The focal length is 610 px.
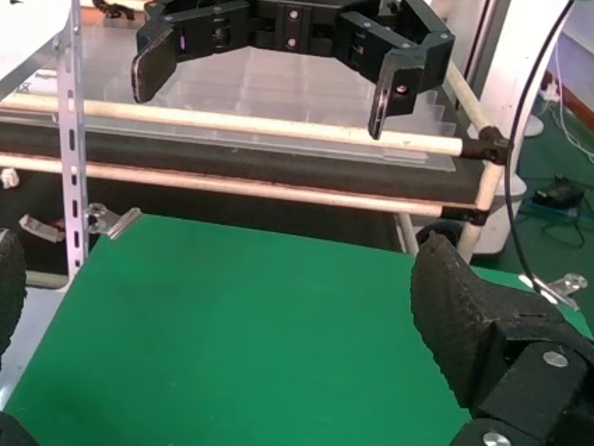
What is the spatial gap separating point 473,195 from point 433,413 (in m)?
0.524

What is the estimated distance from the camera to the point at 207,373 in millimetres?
595

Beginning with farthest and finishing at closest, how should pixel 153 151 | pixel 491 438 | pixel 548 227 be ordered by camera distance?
pixel 548 227 → pixel 153 151 → pixel 491 438

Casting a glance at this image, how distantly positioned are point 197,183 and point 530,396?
3.218ft

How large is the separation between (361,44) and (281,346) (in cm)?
40.3

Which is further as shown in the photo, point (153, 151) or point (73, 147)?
point (153, 151)

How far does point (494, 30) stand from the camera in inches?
74.57

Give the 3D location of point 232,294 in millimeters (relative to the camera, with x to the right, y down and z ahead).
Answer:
(-76, 82, 703)

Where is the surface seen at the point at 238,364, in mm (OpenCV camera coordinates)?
(-61, 143, 616)

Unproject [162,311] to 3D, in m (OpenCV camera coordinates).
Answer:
(-0.148, 0.097, 0.656)

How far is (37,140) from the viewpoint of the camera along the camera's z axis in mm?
1036

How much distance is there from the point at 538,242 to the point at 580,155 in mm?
926

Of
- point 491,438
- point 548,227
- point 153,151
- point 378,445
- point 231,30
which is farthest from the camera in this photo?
point 548,227

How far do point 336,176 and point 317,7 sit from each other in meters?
0.745

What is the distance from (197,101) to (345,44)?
857 mm

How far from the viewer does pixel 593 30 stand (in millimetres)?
3685

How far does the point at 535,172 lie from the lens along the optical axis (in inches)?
120.47

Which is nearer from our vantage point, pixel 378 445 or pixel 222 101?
pixel 378 445

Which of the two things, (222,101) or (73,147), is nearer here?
(73,147)

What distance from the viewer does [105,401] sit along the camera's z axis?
21.24 inches

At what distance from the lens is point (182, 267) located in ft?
2.373

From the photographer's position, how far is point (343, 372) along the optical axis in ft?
2.089

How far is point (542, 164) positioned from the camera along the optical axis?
3.142m
